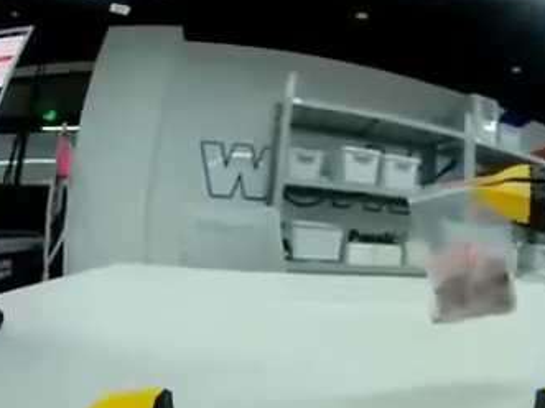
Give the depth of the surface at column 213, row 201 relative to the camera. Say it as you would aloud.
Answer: Two hundred ninety-six centimetres.
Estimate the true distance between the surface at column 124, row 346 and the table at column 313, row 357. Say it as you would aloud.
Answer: Twenty centimetres.
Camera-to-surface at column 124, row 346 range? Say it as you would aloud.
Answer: Thirty-two centimetres.
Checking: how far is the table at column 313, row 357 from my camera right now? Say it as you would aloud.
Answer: Thirty-four centimetres.
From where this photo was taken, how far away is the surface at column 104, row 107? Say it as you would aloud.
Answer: Two hundred sixty-nine centimetres.
